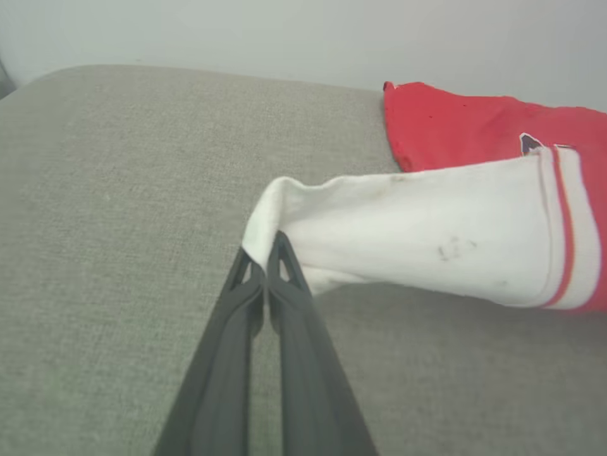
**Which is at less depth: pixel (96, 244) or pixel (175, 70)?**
That's pixel (96, 244).

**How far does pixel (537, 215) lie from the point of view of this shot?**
I'd estimate 11.8 cm.

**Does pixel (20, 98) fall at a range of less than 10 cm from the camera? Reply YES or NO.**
NO

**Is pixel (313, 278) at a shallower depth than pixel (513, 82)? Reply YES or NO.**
YES

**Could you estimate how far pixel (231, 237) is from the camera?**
Looks like 19.3 cm.

